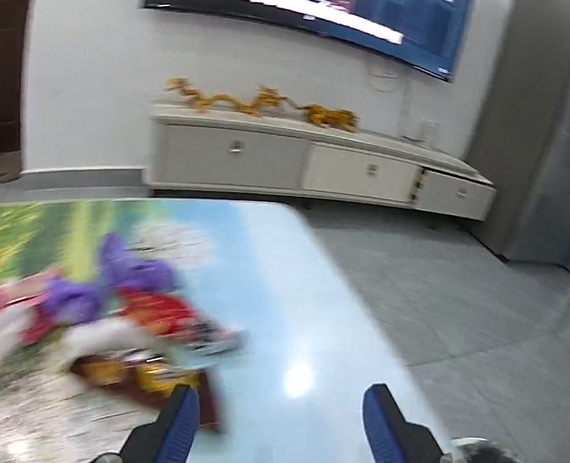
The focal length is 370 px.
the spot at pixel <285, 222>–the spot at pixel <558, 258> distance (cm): 251.4
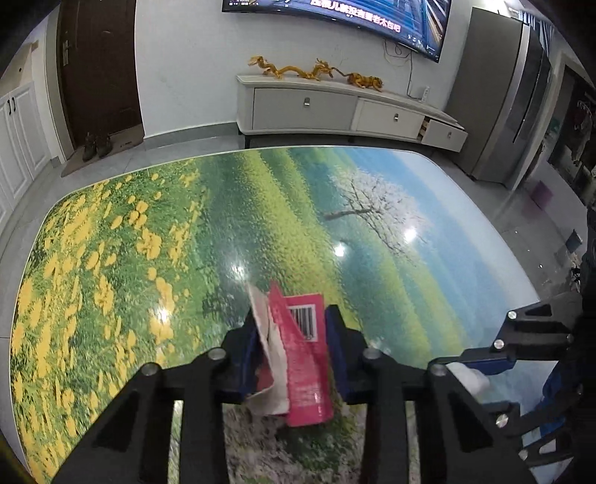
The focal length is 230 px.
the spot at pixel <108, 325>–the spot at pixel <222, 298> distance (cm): 8.4
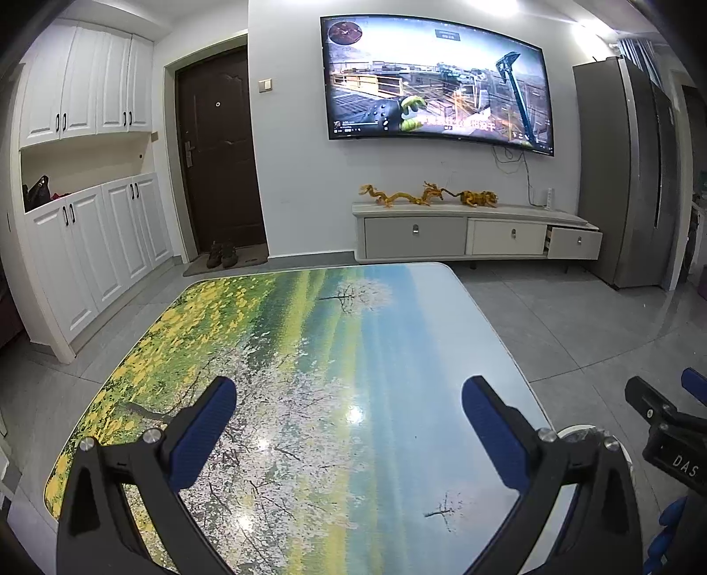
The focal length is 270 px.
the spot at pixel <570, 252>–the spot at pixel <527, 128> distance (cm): 88.3
